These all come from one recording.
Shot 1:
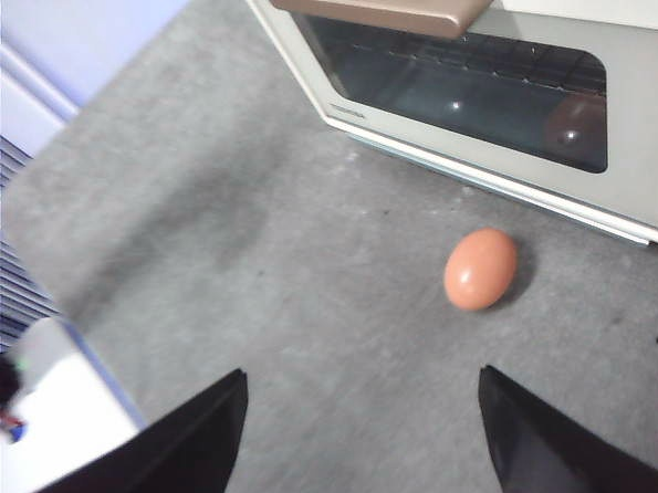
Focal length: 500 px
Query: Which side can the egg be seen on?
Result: right
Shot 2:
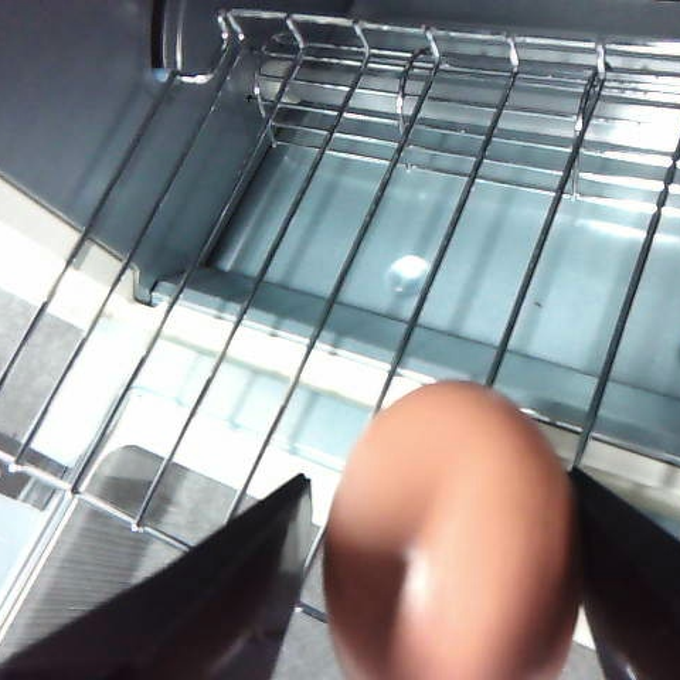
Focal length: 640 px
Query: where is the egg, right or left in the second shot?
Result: right
